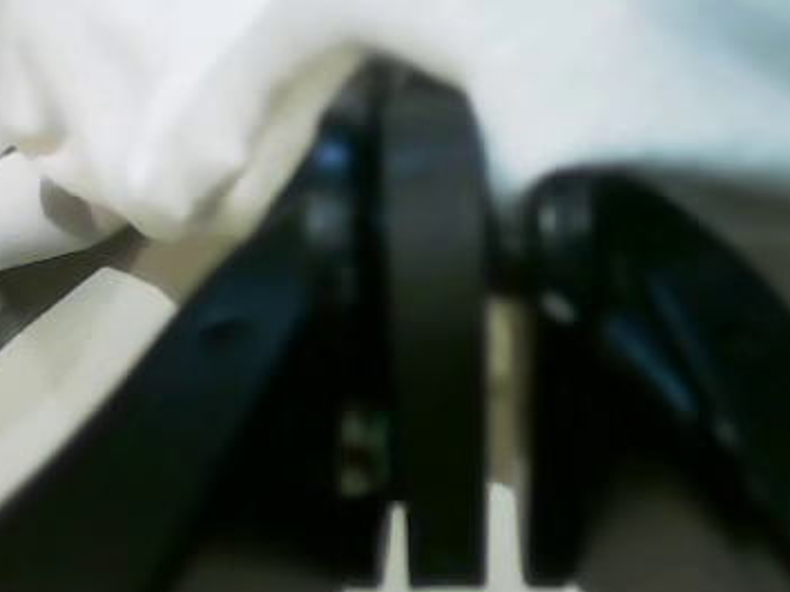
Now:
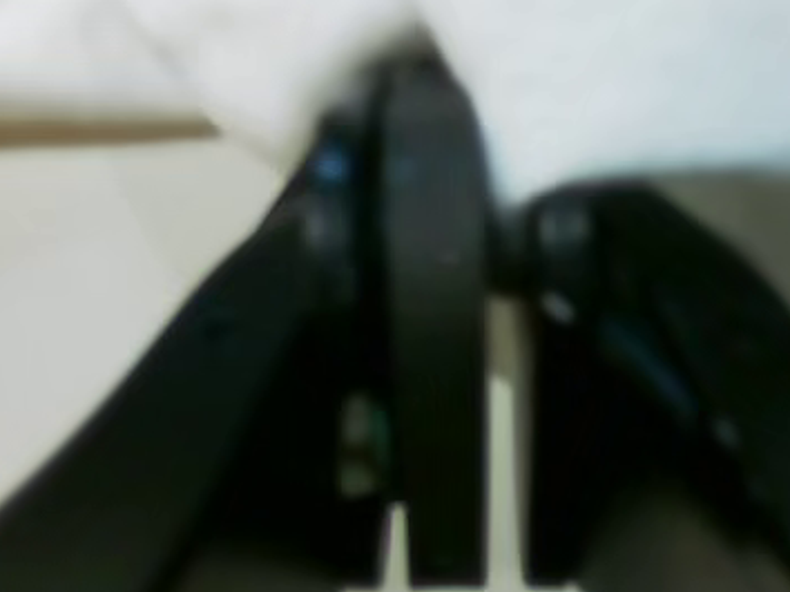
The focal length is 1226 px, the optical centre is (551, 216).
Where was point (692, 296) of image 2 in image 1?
on the gripper
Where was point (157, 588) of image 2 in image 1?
on the gripper
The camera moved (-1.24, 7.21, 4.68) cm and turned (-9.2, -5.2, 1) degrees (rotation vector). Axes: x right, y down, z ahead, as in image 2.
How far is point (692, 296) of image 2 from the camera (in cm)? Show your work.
Match in image 1: it moves with the camera, so can't triangulate
Depth by eye ≈ 8.8 cm
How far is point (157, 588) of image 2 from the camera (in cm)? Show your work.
Match in image 1: it moves with the camera, so can't triangulate
Depth by eye ≈ 6.2 cm
